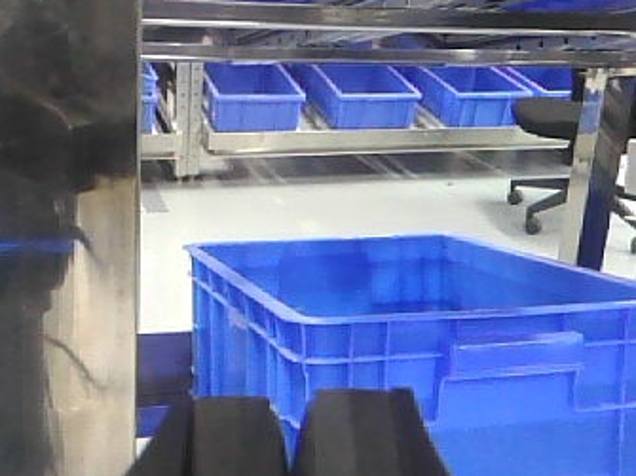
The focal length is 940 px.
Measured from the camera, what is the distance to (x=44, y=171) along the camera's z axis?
0.627 feet

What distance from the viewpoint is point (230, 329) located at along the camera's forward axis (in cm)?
82.9

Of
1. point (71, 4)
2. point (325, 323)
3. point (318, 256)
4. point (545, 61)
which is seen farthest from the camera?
point (318, 256)

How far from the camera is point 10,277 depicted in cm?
19.4

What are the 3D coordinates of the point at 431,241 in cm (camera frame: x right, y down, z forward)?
(13.4, 0.4, 111.0)

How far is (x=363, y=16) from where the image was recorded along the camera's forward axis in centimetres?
64.8

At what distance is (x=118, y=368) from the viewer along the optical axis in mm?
207

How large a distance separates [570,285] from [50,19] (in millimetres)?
755

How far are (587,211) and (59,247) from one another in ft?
3.158

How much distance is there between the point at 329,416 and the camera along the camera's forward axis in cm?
10.8

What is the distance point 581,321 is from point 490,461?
121 mm

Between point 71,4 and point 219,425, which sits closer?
point 219,425

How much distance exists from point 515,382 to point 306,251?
415mm

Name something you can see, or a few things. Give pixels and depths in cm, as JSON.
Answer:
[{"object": "steel post", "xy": [35, 164], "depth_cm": 19.0}, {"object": "blue crate", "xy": [445, 355], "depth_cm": 65.8}]

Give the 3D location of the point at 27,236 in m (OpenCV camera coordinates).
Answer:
(-0.060, 0.000, 0.193)

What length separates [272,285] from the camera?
1029mm

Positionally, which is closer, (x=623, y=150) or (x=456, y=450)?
(x=456, y=450)

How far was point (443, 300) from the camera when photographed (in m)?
1.100
